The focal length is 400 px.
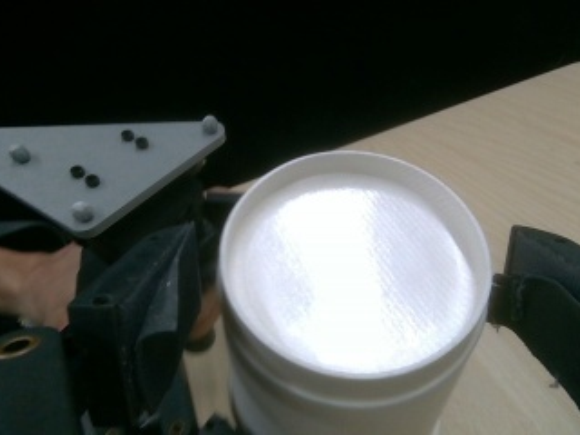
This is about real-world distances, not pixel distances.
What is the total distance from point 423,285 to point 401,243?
0.01 metres

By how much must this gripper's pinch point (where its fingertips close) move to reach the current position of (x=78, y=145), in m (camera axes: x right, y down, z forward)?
(-0.085, -0.030, 0.023)

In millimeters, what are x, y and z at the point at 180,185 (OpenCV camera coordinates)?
(-40, -12, 149)

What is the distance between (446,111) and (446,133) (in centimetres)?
6.0

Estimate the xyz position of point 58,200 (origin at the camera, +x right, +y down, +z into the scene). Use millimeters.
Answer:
(-68, -5, 120)

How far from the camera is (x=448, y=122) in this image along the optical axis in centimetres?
46.6

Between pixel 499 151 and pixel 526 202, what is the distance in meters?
0.09

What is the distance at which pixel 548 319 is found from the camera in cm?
7.6

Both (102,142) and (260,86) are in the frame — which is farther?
(260,86)

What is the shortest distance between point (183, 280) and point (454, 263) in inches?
2.40

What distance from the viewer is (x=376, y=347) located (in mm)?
78

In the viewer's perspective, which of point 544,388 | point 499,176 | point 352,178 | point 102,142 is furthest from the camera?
point 499,176

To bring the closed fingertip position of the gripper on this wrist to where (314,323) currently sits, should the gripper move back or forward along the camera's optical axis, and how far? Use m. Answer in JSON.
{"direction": "back", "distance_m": 0.029}

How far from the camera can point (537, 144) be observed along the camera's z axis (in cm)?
39.0

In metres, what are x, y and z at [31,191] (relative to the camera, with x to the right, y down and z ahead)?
(-0.077, -0.008, 0.122)

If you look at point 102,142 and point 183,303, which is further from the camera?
point 102,142

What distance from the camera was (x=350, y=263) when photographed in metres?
0.09

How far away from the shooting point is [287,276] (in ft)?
0.29

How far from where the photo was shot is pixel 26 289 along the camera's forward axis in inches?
7.97

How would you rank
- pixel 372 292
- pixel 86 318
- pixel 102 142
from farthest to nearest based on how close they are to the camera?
1. pixel 102 142
2. pixel 372 292
3. pixel 86 318

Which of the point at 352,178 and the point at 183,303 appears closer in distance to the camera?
the point at 183,303

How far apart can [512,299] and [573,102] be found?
478 mm

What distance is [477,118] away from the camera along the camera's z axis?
457mm

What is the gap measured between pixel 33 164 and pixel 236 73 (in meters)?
0.57

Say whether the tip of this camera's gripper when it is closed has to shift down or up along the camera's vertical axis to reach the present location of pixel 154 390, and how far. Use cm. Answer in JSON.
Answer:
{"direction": "down", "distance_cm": 2.4}

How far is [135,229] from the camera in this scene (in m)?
0.14

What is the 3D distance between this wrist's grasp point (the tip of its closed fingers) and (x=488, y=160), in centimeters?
33.9
